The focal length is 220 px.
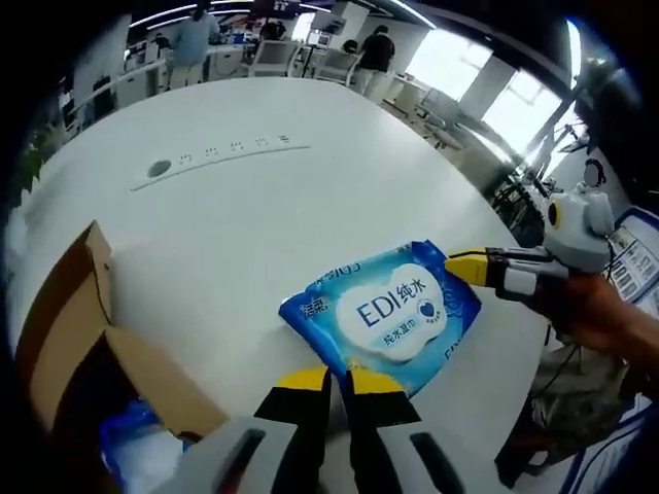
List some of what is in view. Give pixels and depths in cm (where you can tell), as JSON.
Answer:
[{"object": "white counter", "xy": [258, 207], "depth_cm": 22.7}, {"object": "shoe box", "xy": [83, 330]}, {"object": "blue wet-wipe pack", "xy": [383, 316], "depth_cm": 16.1}]

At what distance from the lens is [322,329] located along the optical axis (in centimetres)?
14.4

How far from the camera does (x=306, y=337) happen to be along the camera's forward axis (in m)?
0.139

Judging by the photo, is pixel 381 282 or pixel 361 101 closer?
pixel 381 282

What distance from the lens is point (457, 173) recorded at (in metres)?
0.498

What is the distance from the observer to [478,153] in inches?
53.75

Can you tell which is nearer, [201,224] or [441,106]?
[201,224]

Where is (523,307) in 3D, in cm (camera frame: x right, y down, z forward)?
(36.7, 7.8, 31.1)

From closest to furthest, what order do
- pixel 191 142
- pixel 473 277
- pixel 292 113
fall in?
pixel 473 277 < pixel 191 142 < pixel 292 113

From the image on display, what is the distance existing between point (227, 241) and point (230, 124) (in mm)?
284

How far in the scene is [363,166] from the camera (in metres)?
0.338

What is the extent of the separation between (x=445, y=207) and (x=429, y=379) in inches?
12.68

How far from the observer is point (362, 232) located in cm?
25.6

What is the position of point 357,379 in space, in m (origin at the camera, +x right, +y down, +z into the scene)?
(0.009, 0.052, 0.092)

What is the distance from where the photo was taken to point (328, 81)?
66.9cm

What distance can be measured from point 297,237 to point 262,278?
2.36 inches

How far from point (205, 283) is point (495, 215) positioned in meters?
0.635

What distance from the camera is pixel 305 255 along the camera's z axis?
0.705 ft
